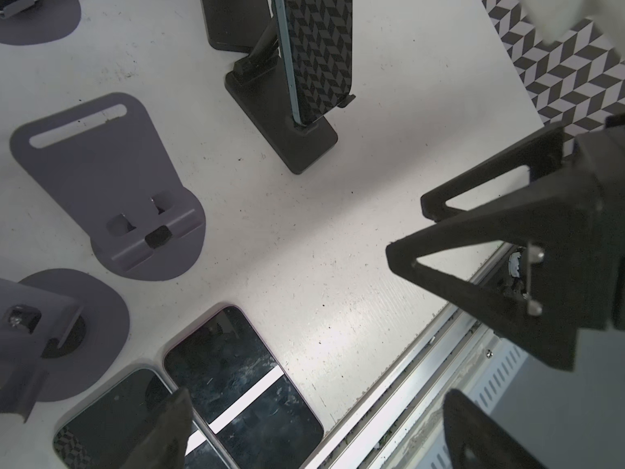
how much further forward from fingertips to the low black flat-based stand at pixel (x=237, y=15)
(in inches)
~12.0 inches
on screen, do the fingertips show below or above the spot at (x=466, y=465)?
Above
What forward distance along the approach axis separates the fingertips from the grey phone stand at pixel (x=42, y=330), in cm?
~5.0 centimetres
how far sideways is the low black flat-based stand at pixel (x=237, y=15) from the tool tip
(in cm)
Left 7.4 centimetres
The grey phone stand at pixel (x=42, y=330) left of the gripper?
Yes
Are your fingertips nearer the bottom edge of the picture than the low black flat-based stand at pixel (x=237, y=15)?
Yes
